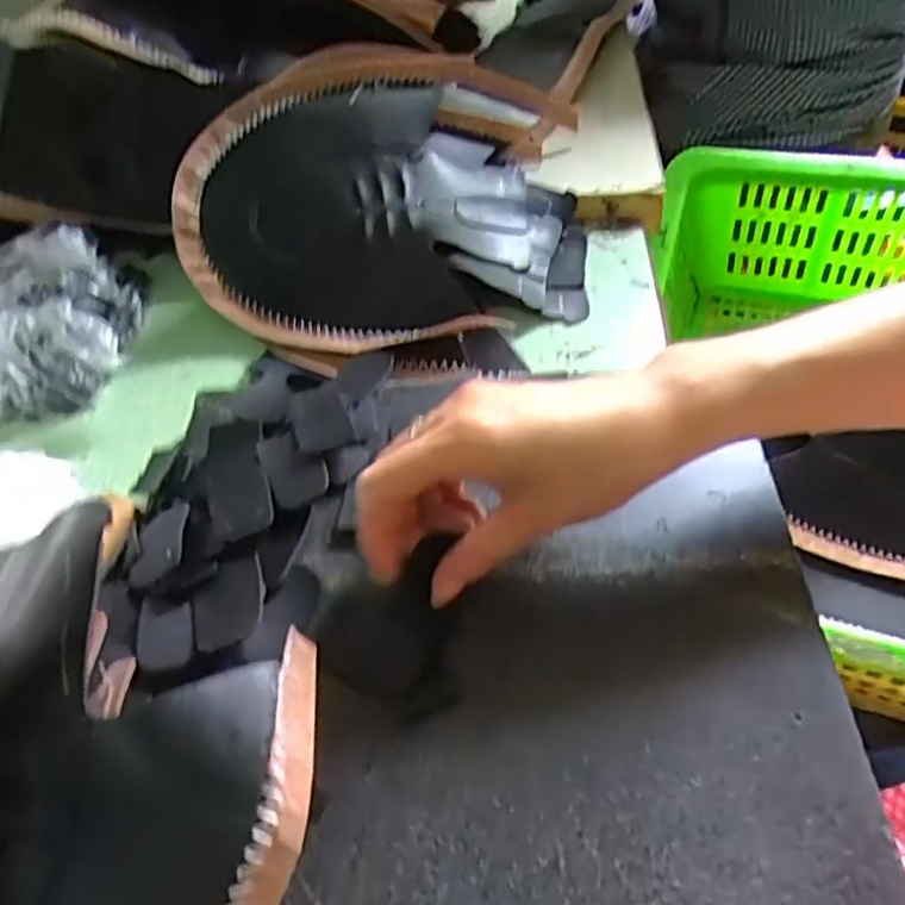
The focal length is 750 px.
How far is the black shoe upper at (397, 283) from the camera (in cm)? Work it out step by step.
Opposite edges: (210, 124), (576, 124)
True span ~ 24.2 cm
Span in the image = 576 - 210 = 366 px
Distance from the camera = focal length * true span / span in the image = 750 * 24.2 / 366 = 49.6 cm
